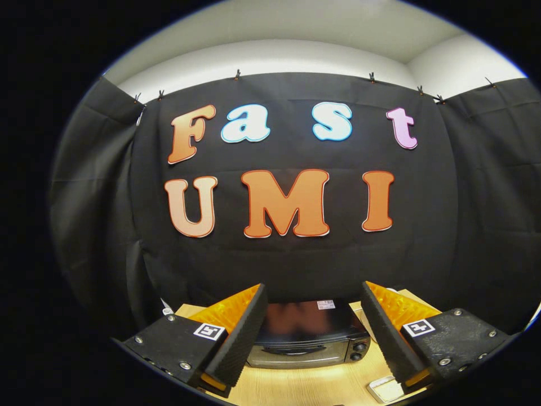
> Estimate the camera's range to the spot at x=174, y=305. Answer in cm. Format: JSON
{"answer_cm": 84.4}
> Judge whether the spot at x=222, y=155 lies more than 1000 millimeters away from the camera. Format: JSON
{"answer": false}
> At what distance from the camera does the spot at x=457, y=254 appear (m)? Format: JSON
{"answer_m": 0.615}
